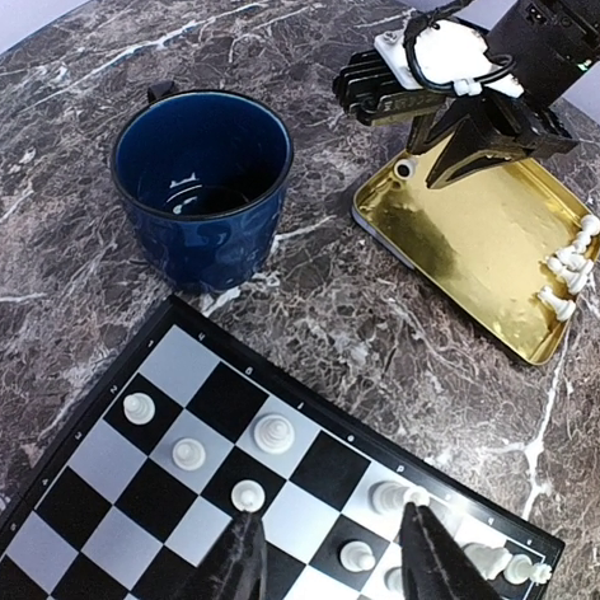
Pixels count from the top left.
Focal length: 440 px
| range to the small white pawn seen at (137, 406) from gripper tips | 135 millimetres. |
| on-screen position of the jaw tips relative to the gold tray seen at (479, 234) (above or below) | Below. |
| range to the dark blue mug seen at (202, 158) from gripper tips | 224 millimetres. |
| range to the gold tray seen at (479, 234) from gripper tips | 265 millimetres. |
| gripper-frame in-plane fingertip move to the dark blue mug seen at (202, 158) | Left by 77 millimetres, then up by 62 millimetres. |
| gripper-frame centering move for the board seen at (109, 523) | Left by 108 millimetres, then down by 87 millimetres. |
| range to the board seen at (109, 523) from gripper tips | 148 millimetres. |
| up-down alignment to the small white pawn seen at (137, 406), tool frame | Down by 39 millimetres. |
